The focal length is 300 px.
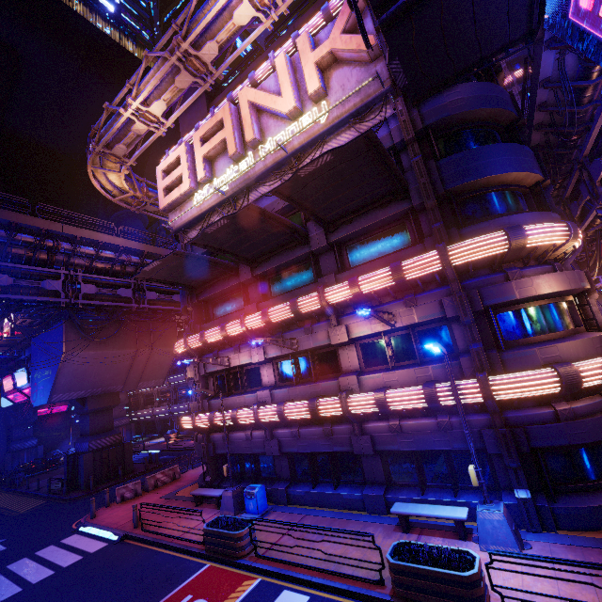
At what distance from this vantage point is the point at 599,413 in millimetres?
9625

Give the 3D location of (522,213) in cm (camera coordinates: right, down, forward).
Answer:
(805, -320, 1094)

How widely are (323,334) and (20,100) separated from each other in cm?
8369

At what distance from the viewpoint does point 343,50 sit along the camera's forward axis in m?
12.9

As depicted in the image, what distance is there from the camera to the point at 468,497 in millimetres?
10617

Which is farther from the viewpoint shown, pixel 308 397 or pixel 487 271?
pixel 308 397

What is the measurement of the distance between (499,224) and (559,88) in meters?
6.32

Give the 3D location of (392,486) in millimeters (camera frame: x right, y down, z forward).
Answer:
(3778, 7652, 12398)

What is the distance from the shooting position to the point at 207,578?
10.4 m

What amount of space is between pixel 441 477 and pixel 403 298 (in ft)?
23.1

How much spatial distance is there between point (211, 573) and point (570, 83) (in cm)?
2213

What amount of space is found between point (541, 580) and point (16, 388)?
4000cm

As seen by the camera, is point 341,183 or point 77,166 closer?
point 341,183

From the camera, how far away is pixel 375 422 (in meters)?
12.6

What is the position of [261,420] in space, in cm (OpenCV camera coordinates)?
(-195, 598, 1502)

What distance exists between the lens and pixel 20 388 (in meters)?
29.5

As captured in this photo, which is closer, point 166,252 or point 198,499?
point 198,499

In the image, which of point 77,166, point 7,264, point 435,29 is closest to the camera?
point 435,29

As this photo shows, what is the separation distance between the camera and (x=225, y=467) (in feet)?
50.6

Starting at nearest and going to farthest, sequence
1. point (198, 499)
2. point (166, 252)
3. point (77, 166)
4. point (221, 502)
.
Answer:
point (221, 502)
point (198, 499)
point (166, 252)
point (77, 166)

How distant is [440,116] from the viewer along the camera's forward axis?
12.2m

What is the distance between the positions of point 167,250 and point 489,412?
89.0 feet

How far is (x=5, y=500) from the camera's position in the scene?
2703 cm
